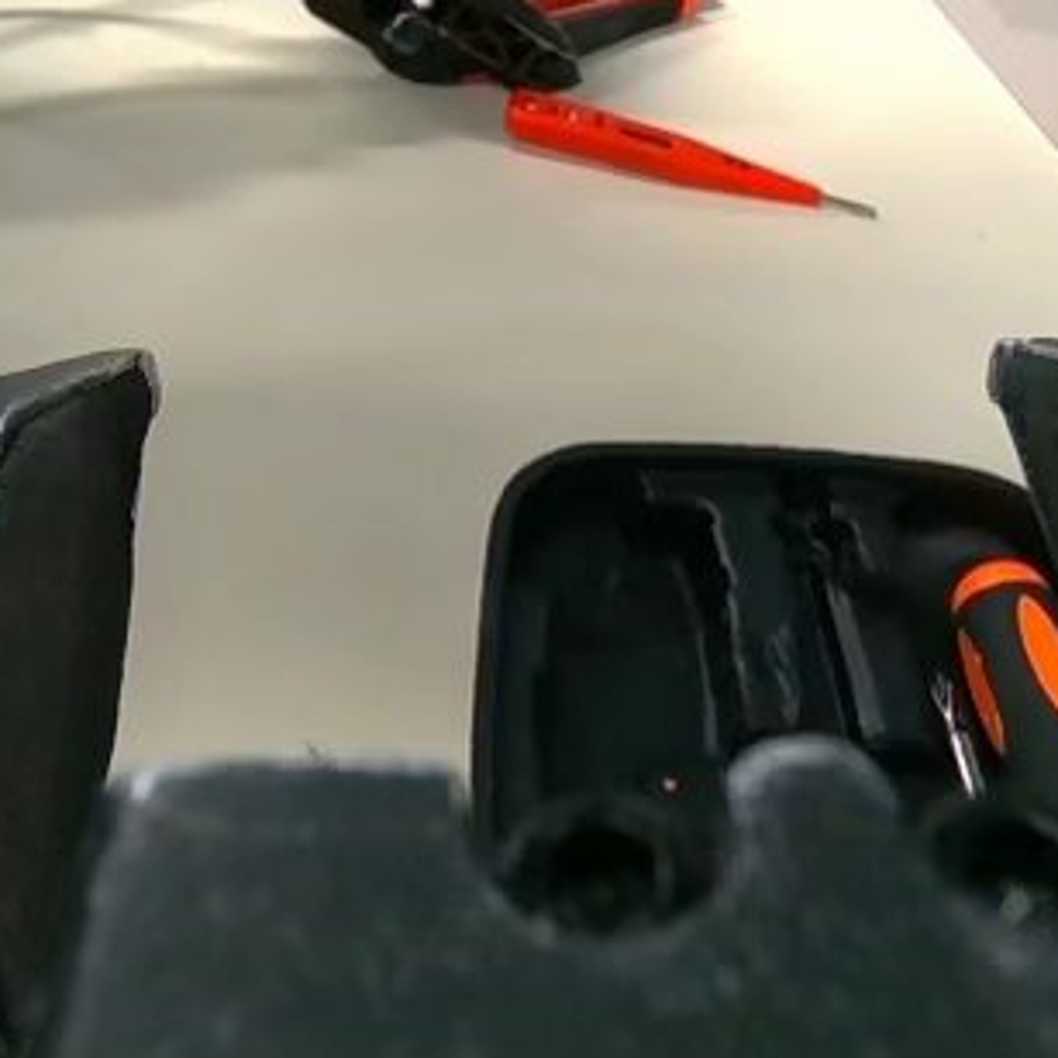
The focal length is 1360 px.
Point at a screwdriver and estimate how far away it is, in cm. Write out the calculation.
Position in the image: (577, 132)
Edge pixels: (508, 110), (875, 218)
Apparent span = √((875 − 508)² + (218 − 110)²) = 383 px
Real span ≈ 12.6 cm
Depth = focal length × real span / apparent span = 1360 × 12.6 / 383 = 44.7 cm
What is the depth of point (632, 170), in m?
0.439
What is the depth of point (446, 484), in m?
0.321
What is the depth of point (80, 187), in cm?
38.8
